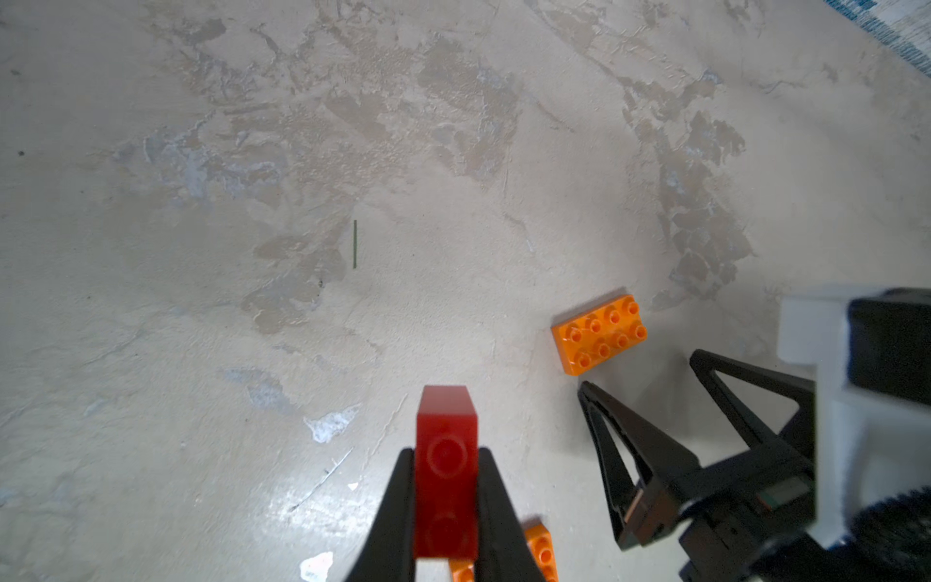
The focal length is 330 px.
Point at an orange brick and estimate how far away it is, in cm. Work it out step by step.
Position in the image: (606, 330)
Edges: (589, 311), (610, 357)
Apparent size = sqrt((610 - 589)^2 + (357 - 311)^2) = 51 px
Physical size: about 3.3 cm
Distance = focal length * physical size / apparent size = 330 * 3.3 / 51 = 21.4 cm
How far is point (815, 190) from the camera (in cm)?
30.0
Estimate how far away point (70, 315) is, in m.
0.157
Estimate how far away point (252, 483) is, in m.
0.170
